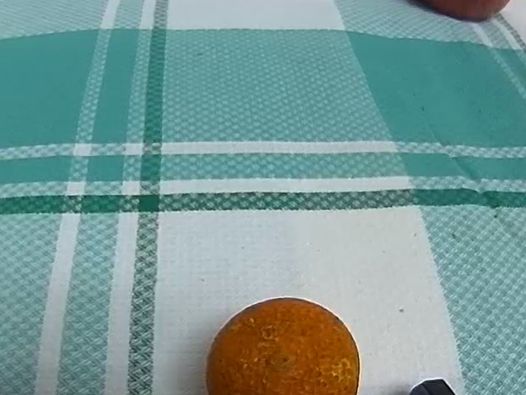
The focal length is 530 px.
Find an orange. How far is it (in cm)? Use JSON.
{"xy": [282, 374], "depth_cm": 9.7}
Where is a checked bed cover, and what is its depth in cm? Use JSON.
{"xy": [288, 104], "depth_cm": 17.7}
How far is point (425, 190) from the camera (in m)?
0.152
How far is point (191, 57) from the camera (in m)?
0.196
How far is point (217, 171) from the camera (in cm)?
15.8
